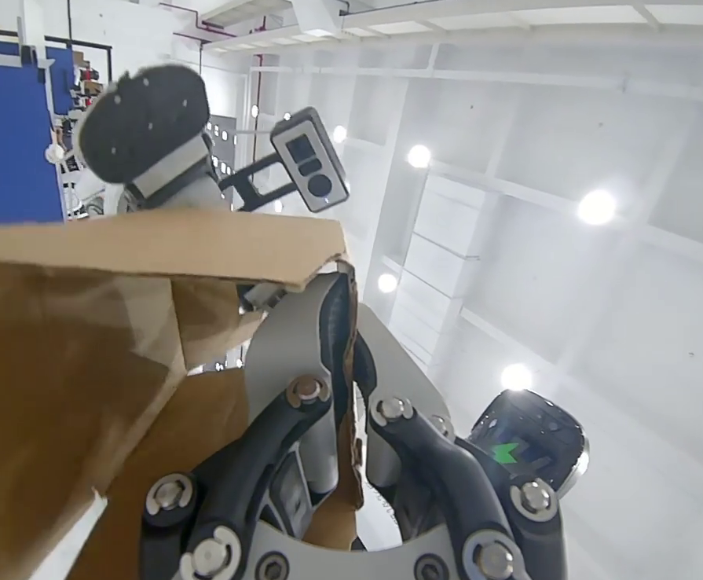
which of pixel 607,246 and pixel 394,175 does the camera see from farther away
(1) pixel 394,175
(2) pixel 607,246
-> 1
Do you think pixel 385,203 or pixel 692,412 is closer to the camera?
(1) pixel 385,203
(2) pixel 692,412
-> 2
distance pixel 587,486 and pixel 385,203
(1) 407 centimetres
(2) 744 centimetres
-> 2
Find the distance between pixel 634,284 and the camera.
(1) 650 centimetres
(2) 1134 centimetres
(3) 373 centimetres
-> 1
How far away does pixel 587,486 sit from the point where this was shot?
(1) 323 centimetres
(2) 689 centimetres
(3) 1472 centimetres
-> 2
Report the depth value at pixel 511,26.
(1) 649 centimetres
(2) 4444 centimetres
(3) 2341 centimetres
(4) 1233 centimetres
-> 1
